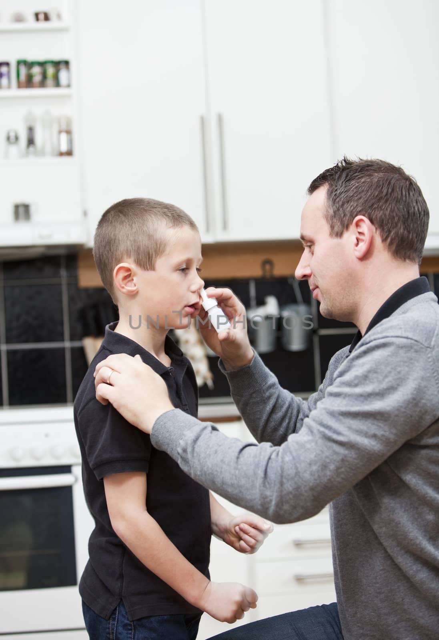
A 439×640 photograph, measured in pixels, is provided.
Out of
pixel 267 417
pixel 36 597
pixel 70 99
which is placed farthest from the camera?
pixel 70 99

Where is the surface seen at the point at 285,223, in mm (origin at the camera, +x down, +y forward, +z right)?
(-352, 2303, 240)

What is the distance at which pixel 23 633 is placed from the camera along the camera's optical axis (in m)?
1.96

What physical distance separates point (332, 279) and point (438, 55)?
1.77 m

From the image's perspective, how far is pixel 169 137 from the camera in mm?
2279

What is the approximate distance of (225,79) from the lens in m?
2.28

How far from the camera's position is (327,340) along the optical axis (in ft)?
8.76

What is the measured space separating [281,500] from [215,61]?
1.89m

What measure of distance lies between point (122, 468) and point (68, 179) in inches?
64.0

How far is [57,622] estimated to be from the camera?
6.41 feet

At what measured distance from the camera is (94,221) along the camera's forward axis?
7.42 feet

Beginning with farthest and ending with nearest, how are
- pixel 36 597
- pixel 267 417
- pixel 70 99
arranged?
1. pixel 70 99
2. pixel 36 597
3. pixel 267 417

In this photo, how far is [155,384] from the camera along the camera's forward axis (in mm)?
884

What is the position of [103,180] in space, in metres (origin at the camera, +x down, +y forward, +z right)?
(-0.50, 2.27, -0.42)

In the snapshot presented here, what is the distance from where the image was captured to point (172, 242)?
39.0 inches

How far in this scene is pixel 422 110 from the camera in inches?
92.8

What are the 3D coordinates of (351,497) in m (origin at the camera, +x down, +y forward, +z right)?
(0.26, 0.94, 0.20)

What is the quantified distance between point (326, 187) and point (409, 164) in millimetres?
1469

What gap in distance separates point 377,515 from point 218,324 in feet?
1.24

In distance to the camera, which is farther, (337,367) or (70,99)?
(70,99)

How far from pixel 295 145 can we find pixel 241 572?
1483 millimetres

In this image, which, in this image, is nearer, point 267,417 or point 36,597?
point 267,417

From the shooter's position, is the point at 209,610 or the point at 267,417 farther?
the point at 267,417
